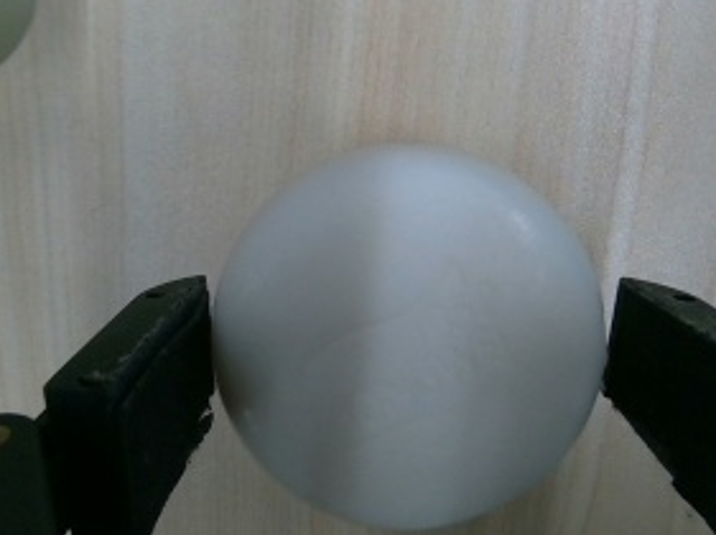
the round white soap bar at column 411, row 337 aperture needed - 0.054 m
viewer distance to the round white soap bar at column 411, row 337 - 0.073 m
